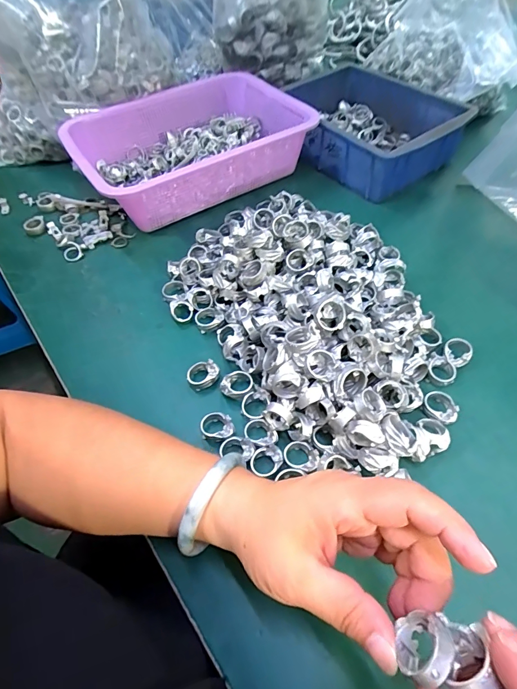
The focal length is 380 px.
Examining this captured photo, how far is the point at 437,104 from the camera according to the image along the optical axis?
1.786 feet

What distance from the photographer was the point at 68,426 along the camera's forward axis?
26.7 centimetres

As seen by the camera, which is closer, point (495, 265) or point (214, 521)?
point (214, 521)

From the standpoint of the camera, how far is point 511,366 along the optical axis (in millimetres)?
353

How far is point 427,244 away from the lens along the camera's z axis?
46.0cm

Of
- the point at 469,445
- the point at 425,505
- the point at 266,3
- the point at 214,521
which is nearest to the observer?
the point at 425,505

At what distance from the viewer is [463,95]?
54.8 centimetres

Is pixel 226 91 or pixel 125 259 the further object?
pixel 226 91

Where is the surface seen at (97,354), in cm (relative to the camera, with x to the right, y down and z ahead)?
(-16.7, 1.0, 39.3)

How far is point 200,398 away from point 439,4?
69.7 cm

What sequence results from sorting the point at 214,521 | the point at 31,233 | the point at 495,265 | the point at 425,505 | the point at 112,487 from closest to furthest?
the point at 425,505
the point at 214,521
the point at 112,487
the point at 495,265
the point at 31,233

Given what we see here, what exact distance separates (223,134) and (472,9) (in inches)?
17.93

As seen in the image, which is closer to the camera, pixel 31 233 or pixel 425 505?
pixel 425 505

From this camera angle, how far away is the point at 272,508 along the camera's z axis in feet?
0.663

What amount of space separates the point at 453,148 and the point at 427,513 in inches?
21.18

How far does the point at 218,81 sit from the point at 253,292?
1.351 feet

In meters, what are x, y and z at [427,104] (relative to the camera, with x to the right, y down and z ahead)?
(0.243, -0.346, 0.545)

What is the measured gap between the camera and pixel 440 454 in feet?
0.987

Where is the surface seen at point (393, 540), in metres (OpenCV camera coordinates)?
(0.067, 0.097, 0.188)

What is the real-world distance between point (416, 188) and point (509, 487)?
40.1 cm

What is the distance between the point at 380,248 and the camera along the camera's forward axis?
17.13 inches

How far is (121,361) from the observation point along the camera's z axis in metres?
0.383

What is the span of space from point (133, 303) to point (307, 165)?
0.346m
